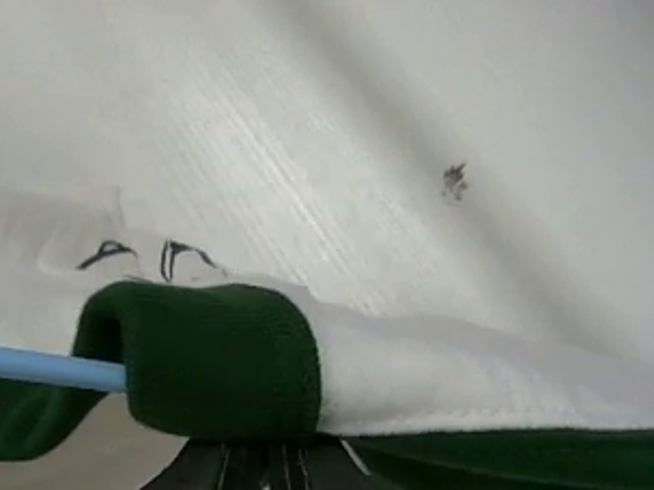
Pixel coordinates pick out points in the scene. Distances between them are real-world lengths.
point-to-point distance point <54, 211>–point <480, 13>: 267 mm
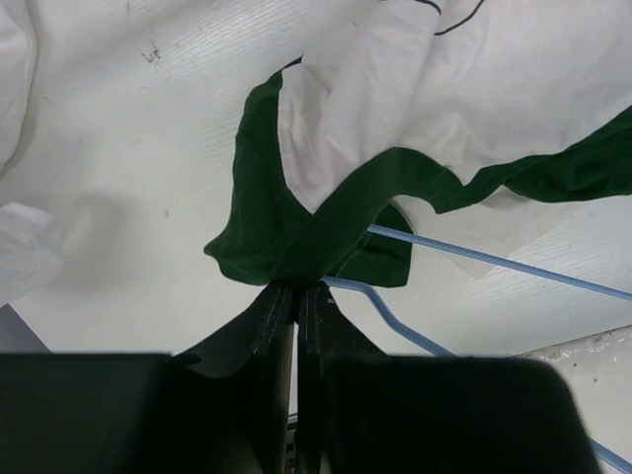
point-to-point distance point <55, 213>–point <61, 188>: 29 mm
